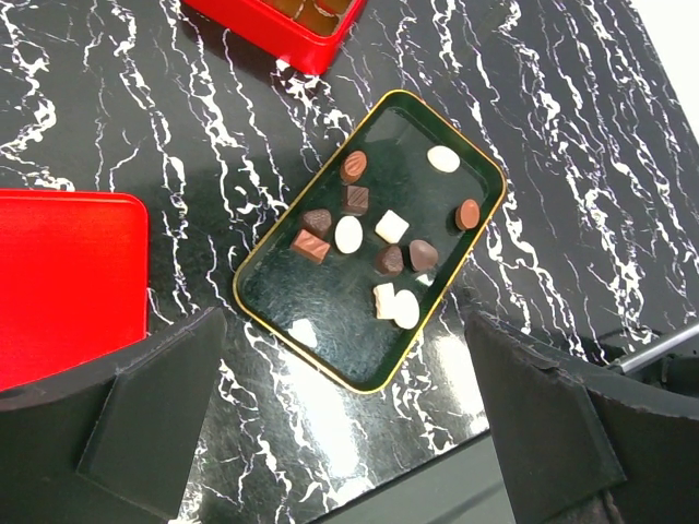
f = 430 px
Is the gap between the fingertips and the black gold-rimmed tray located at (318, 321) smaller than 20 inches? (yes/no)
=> Yes
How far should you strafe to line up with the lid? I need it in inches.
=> left 9.9
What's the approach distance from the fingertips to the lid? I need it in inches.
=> 5.9
